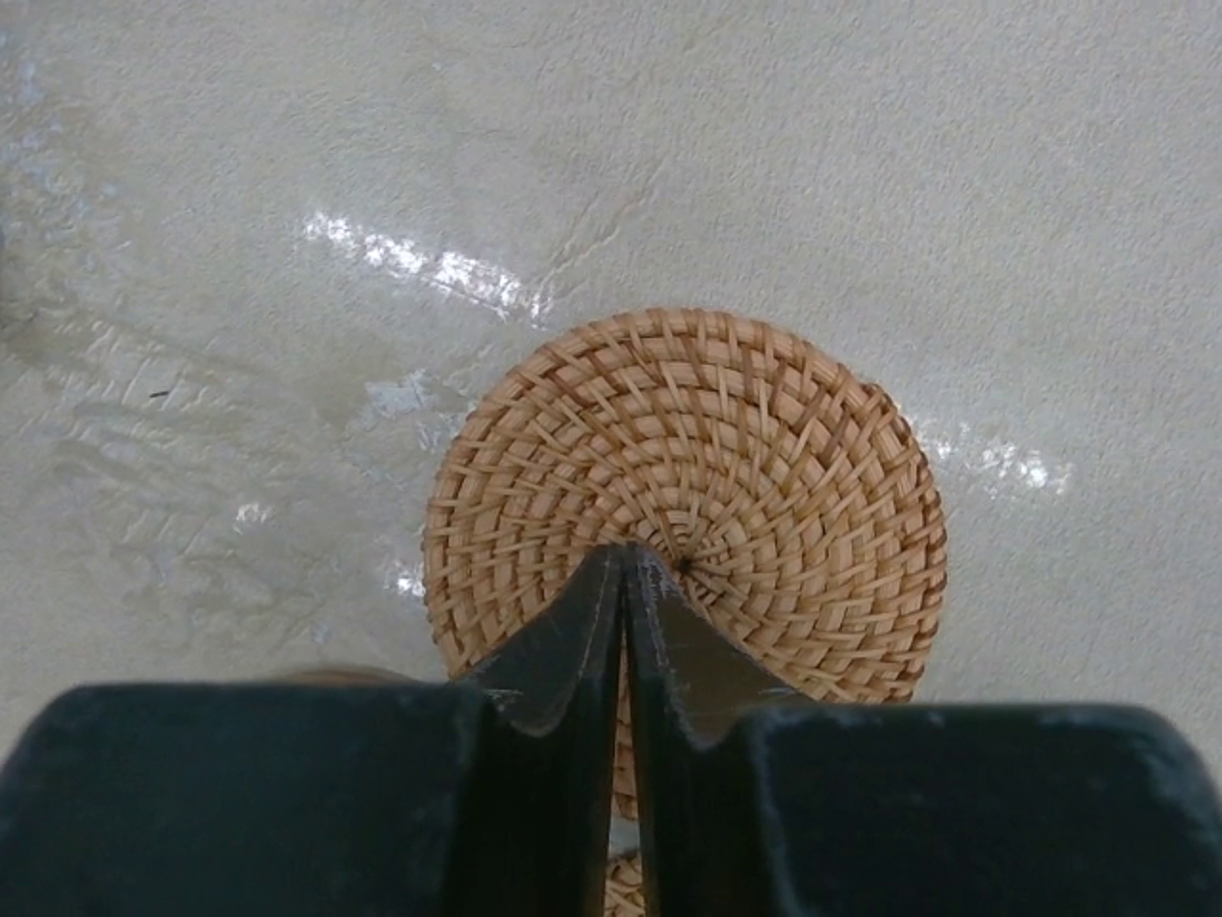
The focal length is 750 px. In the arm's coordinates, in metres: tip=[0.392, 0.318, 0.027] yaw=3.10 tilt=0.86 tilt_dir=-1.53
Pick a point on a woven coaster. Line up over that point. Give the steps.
Woven coaster: at (694, 434)
Where the gripper would land: (624, 553)
Offset right in the picture ≈ 0.015 m
Offset up in the picture ≈ 0.025 m
Picture right, in the arm's axes = (cos(yaw), sin(yaw)) = (cos(3.10), sin(3.10)) = (-0.999, 0.042)
Picture up, in the arm's axes = (-sin(yaw), cos(yaw)) = (-0.042, -0.999)
Move = offset right × picture right + offset up × picture up = 0.015 × (-0.999, 0.042) + 0.025 × (-0.042, -0.999) = (-0.016, -0.024) m
Goal = tip + move = (0.392, 0.318) + (-0.016, -0.024) = (0.376, 0.294) m
Length of the move = √((-0.016)² + (-0.024)²) = 0.029 m
Lined up to begin with (within 0.02 m)? 0.029 ≥ 0.02, so no
